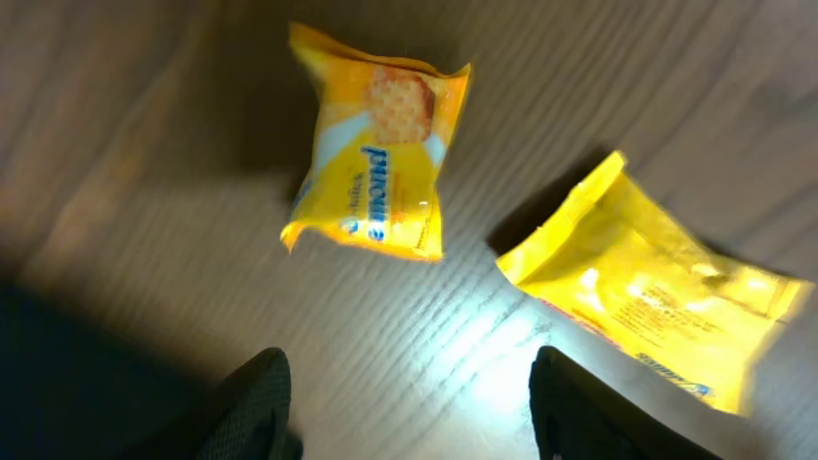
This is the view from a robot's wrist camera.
how far left or right do the fingers have to go to be in line with the yellow snack pack at pixel x=367, y=202
(Unit: millimetres) left 13
Operator here: in the gripper camera, should I jog up or down to aim at the yellow snack pack at pixel x=367, y=202? up
How far is the yellow snack pack at pixel x=367, y=202 in front of your fingers, counting only the direction they point, in millimetres? 64
